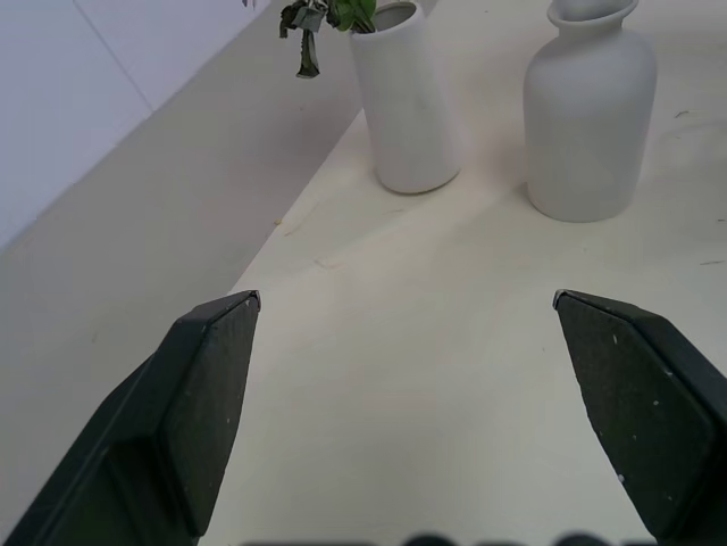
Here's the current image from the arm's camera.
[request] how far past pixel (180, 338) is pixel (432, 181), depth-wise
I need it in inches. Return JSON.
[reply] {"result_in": 12.5}
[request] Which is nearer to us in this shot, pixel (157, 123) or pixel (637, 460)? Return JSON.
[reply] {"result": "pixel (637, 460)"}
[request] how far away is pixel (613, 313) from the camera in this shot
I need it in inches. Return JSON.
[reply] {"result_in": 3.2}
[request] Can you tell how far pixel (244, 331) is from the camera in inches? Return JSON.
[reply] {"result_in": 3.7}
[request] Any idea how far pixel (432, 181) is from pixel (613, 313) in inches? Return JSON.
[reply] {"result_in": 12.7}
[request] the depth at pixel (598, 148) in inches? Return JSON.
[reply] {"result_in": 11.0}
